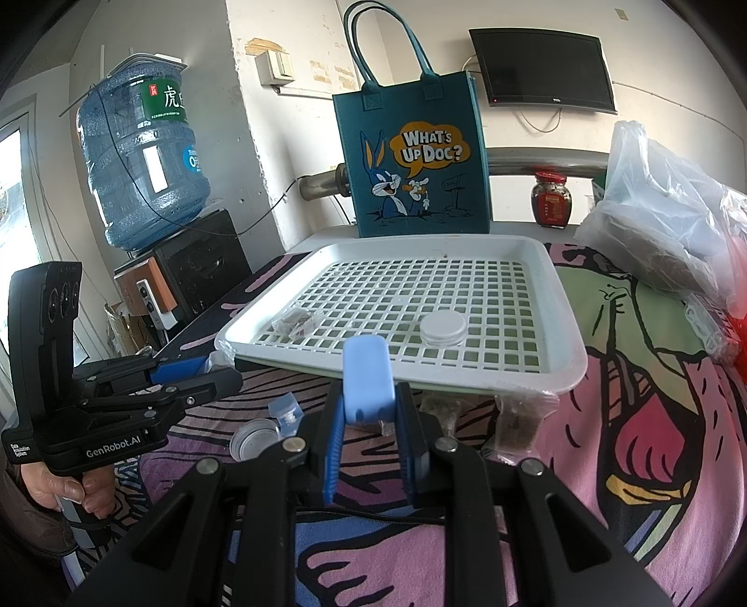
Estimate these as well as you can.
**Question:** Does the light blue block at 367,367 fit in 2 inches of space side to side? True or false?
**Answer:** True

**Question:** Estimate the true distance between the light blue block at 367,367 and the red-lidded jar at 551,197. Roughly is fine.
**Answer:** 20 inches

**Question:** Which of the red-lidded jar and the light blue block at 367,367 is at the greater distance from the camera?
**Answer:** The red-lidded jar

